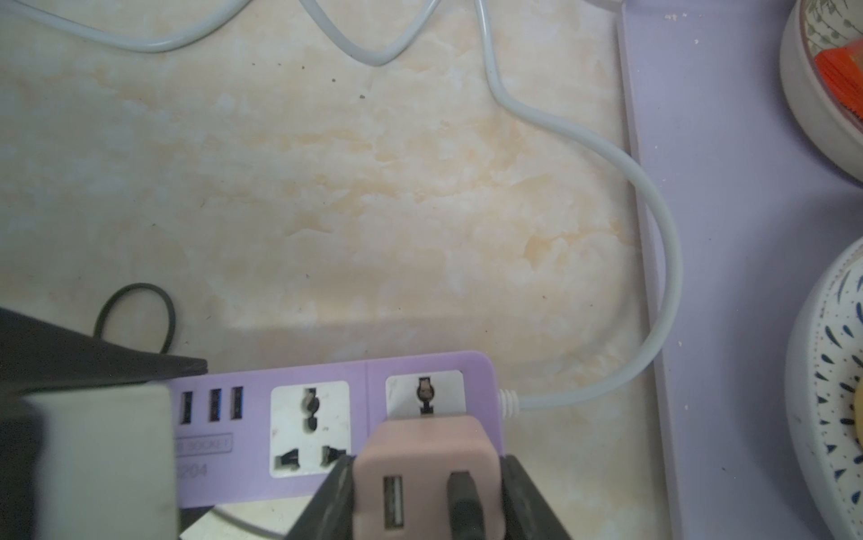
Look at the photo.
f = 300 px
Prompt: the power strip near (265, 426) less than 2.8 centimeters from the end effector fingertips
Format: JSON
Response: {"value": false}

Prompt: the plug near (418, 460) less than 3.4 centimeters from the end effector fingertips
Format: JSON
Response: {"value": true}

